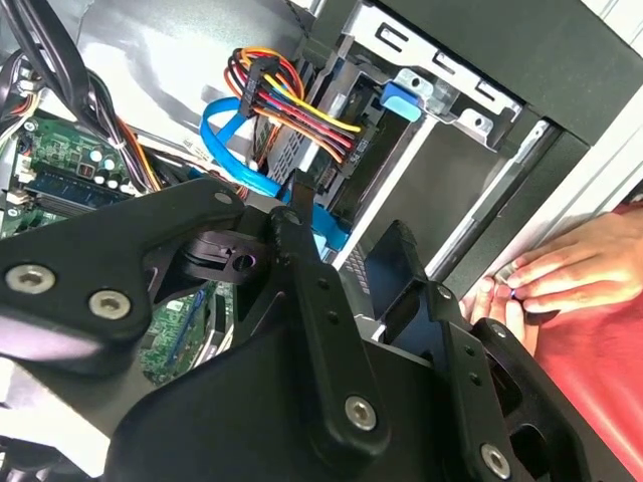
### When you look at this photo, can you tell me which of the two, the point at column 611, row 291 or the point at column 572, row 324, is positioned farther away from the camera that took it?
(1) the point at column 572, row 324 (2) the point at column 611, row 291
1

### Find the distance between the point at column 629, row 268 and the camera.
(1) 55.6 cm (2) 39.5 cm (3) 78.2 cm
2

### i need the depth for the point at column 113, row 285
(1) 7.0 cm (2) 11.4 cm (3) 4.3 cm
1

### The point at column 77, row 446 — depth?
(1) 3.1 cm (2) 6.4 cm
2

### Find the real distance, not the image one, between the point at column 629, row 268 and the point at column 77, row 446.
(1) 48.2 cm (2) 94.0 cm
1

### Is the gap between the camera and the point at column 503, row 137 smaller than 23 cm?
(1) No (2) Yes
2

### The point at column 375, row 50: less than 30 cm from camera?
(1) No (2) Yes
2

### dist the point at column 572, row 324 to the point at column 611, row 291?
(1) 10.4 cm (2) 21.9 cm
2

